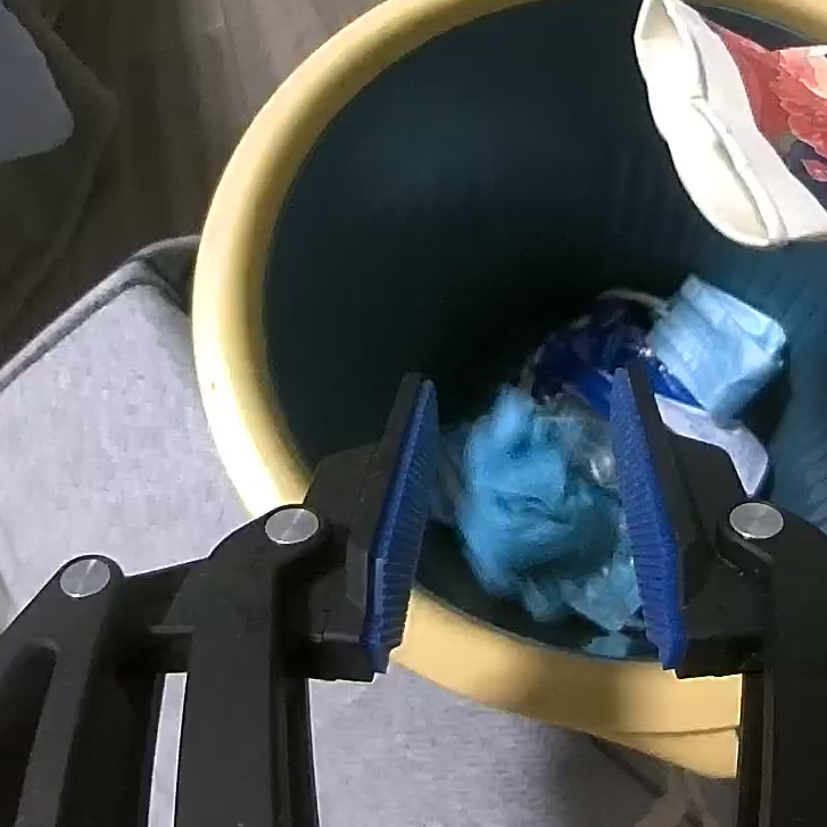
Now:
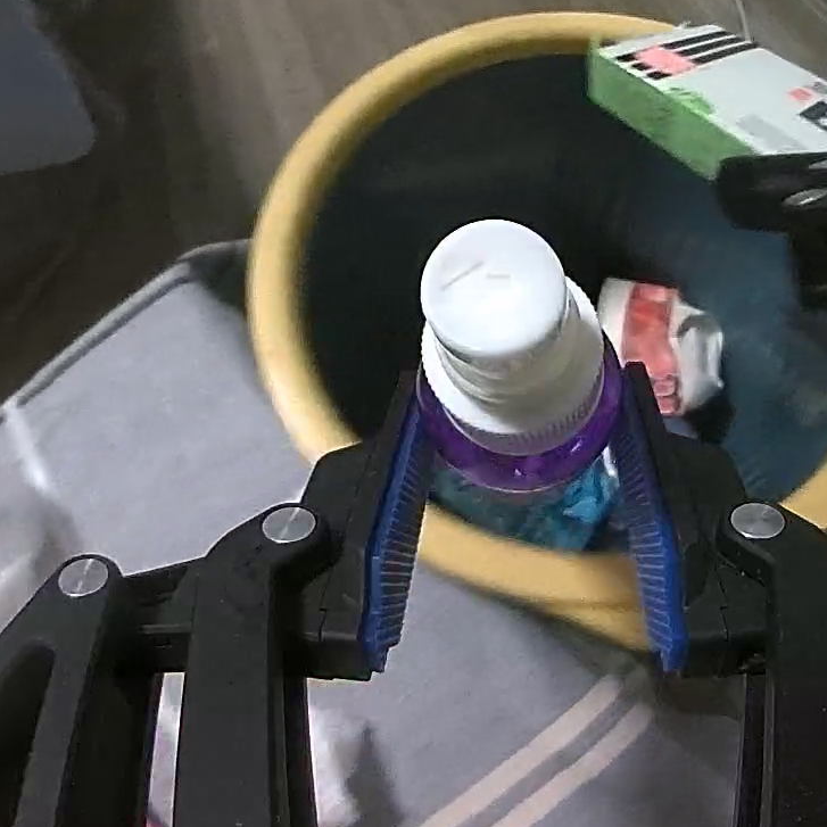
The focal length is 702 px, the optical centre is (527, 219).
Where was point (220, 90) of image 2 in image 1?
[224, 73]
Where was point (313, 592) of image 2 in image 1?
on the gripper
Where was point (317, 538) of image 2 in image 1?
on the gripper
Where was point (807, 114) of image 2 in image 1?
moved
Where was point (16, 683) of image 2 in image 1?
on the gripper
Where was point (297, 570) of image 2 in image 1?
on the gripper
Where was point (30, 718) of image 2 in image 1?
on the gripper
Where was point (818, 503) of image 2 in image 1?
out of view
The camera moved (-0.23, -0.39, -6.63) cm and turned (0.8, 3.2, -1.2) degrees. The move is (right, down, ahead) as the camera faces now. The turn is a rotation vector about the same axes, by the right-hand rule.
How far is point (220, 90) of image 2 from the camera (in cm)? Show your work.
Same point in image 1: (224, 73)
Lens distortion: too large to triangulate
Depth ≈ 66.6 cm
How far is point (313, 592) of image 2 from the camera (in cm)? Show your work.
Same point in image 1: it moves with the camera, so can't triangulate
Depth ≈ 7.0 cm
